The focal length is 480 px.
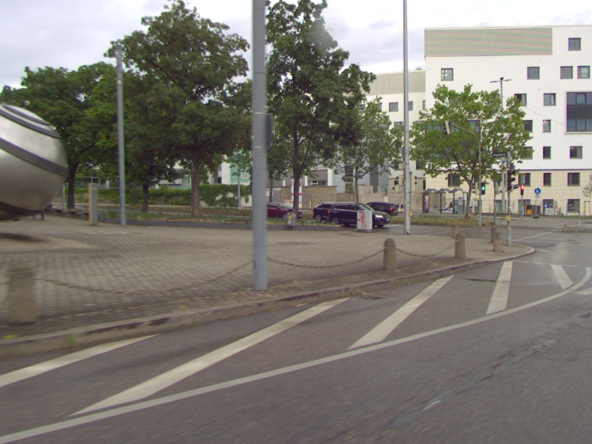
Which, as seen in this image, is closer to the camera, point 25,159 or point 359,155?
point 25,159

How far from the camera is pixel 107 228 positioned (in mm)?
19709

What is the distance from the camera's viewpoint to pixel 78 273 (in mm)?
8968

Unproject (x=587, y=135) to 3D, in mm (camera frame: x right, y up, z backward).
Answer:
(41780, 11898, -68043)

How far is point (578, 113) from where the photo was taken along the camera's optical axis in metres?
67.9

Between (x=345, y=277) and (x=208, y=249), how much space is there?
206 inches

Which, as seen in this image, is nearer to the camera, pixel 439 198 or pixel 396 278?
pixel 396 278

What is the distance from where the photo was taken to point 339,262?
11.6 meters

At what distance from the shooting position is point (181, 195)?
65.0m

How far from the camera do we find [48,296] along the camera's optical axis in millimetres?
7006

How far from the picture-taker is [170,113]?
94.3 ft

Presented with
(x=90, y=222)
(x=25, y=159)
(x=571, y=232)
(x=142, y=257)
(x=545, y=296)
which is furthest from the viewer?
(x=571, y=232)

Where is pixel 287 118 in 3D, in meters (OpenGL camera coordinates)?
(-0.40, 5.01, -24.16)

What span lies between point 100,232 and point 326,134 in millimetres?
12720

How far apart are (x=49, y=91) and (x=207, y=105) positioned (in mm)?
14200

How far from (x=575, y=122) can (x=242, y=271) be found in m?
72.9

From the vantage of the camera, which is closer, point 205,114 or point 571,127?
point 205,114

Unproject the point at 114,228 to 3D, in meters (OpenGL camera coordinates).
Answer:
(-7.40, -0.24, -19.88)

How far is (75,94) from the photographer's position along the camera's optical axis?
109 feet

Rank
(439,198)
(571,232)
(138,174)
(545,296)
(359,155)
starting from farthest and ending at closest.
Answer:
(439,198) → (359,155) → (138,174) → (571,232) → (545,296)

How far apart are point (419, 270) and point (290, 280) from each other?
11.2 ft

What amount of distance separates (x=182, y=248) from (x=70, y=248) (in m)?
2.84

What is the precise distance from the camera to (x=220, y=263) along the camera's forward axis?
10.7 m
